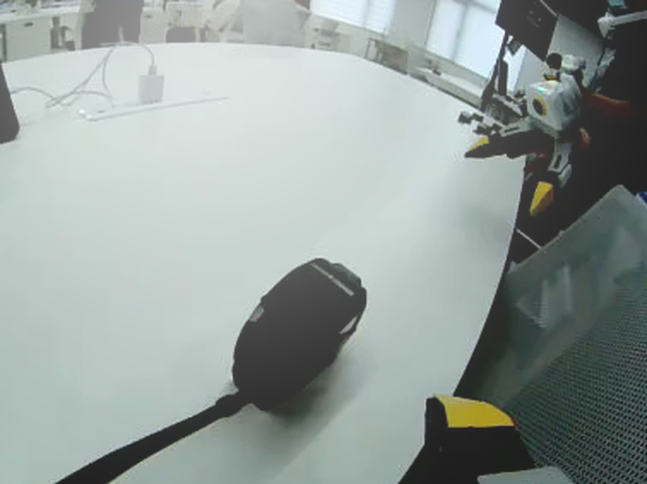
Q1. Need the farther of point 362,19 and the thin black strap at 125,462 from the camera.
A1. Point 362,19.

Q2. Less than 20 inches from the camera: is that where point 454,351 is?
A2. Yes.

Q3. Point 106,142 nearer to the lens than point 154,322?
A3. No.

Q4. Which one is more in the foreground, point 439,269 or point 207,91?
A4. Point 439,269.

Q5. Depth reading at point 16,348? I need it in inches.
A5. 6.7 inches.

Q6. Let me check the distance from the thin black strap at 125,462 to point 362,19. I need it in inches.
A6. 252.3 inches.

